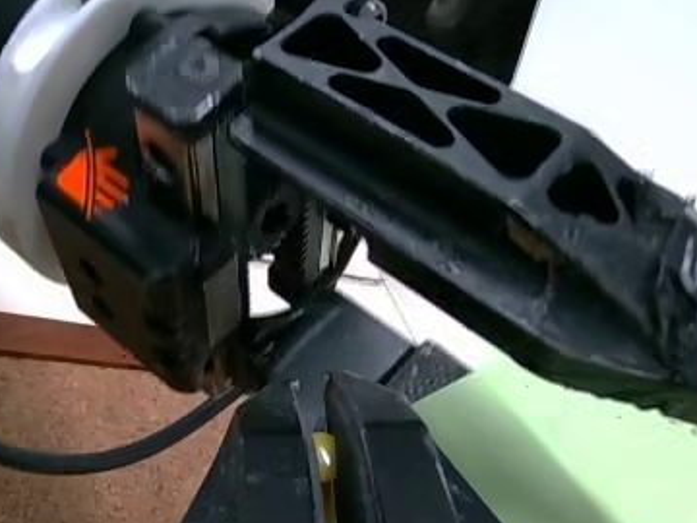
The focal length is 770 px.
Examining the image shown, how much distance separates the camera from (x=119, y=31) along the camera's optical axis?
11.1cm

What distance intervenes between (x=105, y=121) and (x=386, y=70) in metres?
0.04

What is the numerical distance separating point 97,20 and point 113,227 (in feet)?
0.10

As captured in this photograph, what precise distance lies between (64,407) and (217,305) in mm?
135

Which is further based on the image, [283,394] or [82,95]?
[82,95]

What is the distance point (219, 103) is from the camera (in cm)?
9.7

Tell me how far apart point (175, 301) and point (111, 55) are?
0.04 m

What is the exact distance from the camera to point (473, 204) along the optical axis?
8.1cm

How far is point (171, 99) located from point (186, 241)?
22 mm

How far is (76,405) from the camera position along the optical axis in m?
0.23

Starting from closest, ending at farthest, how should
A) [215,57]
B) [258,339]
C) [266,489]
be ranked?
[266,489], [215,57], [258,339]

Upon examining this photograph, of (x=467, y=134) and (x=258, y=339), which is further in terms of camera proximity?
(x=258, y=339)

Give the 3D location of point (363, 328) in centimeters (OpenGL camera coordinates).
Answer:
(0.2, -1.3, -14.2)

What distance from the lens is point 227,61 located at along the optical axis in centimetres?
10.2

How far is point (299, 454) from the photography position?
2.94 inches

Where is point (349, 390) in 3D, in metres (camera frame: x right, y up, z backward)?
(0.000, -0.014, -0.080)

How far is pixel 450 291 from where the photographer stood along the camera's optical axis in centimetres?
8.6

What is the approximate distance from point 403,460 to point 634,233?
32 mm

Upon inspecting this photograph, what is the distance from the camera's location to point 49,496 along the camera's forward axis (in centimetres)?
19.9

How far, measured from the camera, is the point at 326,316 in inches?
5.60

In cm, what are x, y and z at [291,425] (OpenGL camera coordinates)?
(-0.6, -1.7, -7.8)

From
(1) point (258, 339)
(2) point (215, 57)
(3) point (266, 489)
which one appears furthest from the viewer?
(1) point (258, 339)

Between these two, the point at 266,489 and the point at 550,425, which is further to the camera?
the point at 550,425
